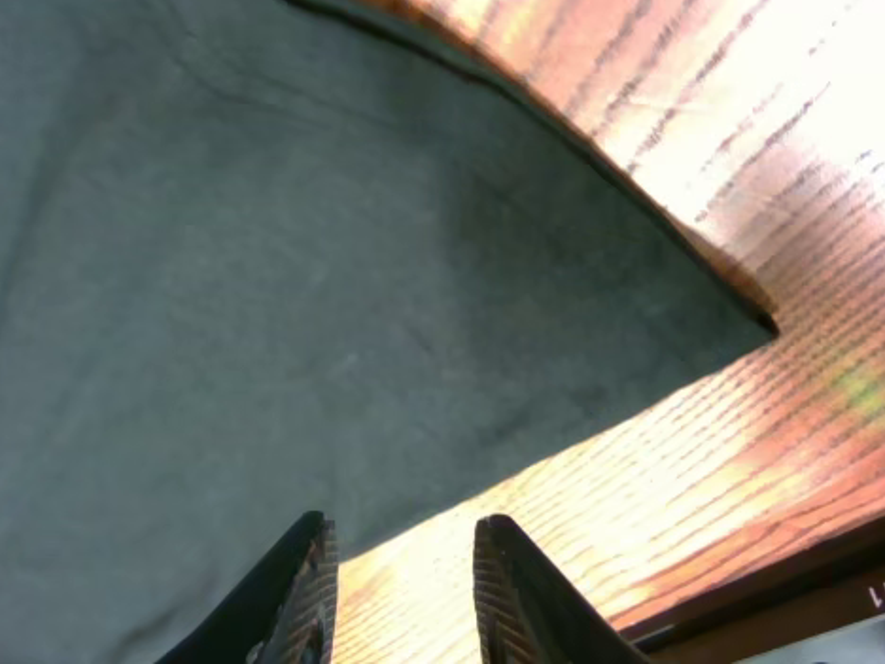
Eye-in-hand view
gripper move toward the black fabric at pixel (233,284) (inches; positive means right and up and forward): [-2, 0, 3]
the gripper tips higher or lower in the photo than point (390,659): higher
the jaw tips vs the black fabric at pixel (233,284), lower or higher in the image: lower
